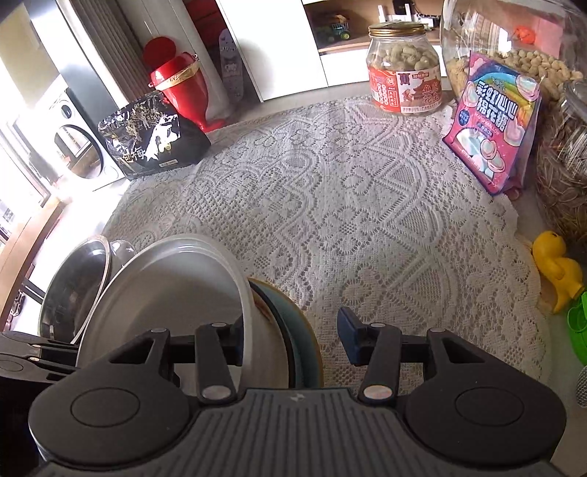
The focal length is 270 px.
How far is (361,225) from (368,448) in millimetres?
244

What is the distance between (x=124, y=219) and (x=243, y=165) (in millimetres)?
250

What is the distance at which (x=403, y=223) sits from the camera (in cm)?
25.6

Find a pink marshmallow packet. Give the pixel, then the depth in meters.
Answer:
[495, 121], 0.213 meters

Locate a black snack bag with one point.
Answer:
[146, 139]

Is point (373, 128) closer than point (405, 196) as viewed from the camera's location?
No

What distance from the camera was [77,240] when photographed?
4.706 feet

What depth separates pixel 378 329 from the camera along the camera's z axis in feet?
0.306

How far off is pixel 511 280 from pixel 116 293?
31.2 cm

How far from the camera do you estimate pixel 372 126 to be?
1.225 ft

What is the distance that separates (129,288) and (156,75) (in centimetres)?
141.8

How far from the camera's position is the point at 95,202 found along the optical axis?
5.431 ft

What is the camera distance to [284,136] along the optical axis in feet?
1.390

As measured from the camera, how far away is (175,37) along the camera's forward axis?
3.611ft

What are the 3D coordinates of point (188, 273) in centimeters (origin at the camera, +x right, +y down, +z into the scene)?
(-7.3, 1.8, 17.4)

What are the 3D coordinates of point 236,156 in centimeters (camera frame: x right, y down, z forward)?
(-10.2, -15.2, 43.2)

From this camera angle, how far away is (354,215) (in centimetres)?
28.1

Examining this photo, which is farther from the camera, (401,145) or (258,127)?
(258,127)

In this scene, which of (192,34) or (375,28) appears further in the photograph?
(192,34)
